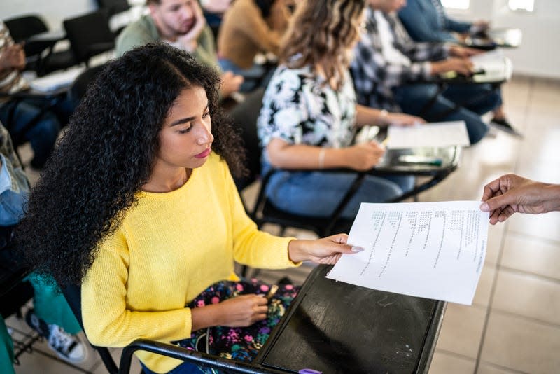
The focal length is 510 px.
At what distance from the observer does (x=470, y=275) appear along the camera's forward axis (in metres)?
0.85

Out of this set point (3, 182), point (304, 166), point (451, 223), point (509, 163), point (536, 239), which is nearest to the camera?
point (451, 223)

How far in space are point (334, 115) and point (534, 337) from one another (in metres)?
1.12

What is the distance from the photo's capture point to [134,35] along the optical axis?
2.42 meters

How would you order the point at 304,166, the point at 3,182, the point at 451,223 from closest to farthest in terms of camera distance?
the point at 451,223
the point at 3,182
the point at 304,166

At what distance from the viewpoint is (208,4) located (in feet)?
16.1

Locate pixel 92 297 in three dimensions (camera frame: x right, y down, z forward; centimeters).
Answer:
(-37, 22, 99)

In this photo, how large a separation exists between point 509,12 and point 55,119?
12.7 ft

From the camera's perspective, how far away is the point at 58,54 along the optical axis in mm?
4152

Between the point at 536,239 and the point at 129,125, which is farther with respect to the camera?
the point at 536,239

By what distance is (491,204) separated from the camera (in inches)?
38.4

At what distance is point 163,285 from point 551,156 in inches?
115

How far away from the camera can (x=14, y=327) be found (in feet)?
6.59

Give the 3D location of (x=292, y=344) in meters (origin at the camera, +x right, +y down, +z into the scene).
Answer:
(0.02, 0.30, 0.96)

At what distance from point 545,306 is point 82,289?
71.6 inches

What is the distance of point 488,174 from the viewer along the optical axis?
304 cm

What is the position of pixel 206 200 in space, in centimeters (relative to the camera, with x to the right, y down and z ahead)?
(-18, 3, 120)

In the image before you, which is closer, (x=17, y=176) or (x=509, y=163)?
(x=17, y=176)

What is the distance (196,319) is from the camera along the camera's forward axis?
113 cm

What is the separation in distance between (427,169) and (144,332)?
1029 mm

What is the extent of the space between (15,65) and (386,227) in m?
2.21

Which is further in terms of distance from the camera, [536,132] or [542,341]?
[536,132]

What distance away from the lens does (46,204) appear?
1031 millimetres
